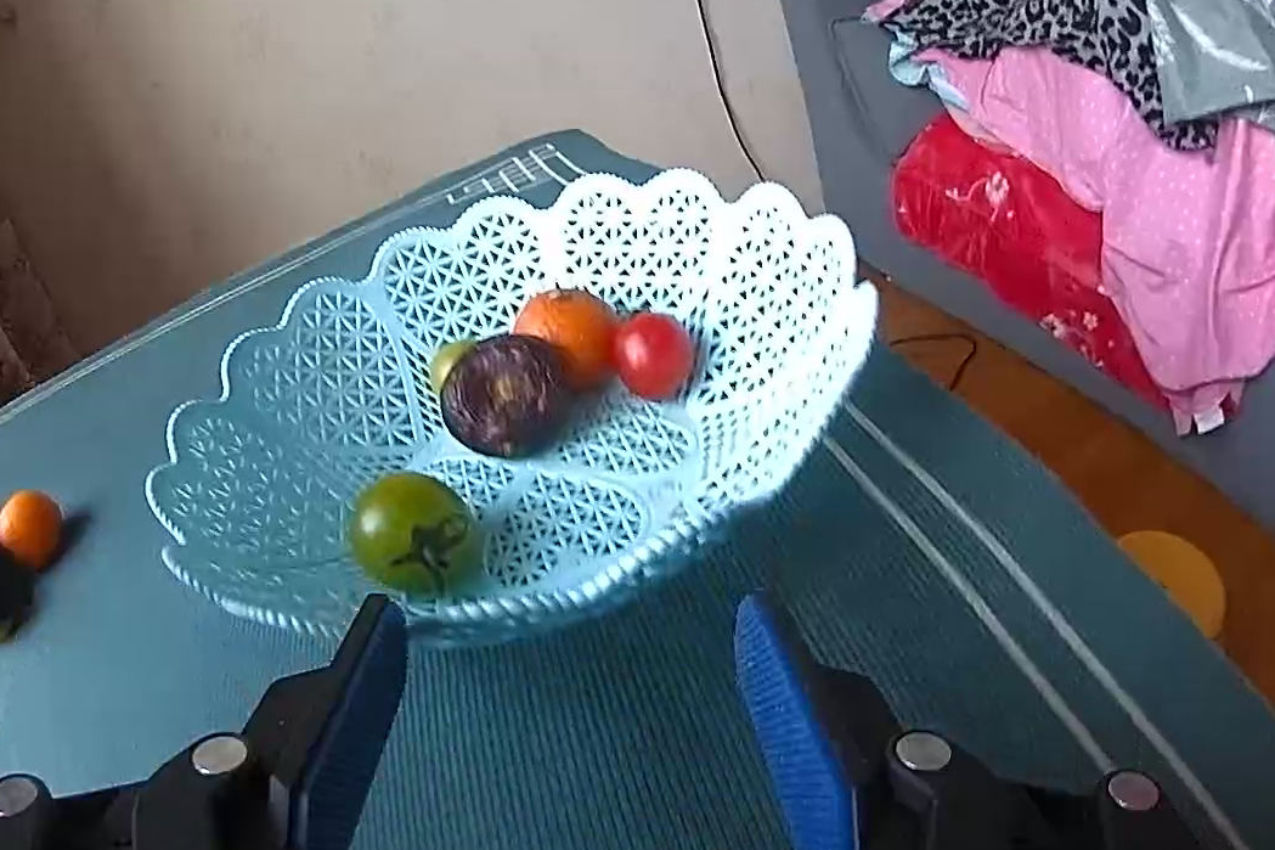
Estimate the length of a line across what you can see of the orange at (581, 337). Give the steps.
True size ~ 3.6 cm
Edges: (534, 297), (611, 363)
Size in the image = sqrt((611 - 534)**2 + (363 - 297)**2) = 101 px
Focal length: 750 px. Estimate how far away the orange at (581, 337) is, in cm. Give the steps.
Depth = focal length * true size / size in the image = 750 * 3.6 / 101 = 26.7 cm
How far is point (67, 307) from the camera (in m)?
1.312
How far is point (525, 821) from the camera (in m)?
0.148
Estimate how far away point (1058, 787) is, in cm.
11.5
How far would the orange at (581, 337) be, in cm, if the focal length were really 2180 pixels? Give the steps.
Depth = focal length * true size / size in the image = 2180 * 3.6 / 101 = 77.7 cm
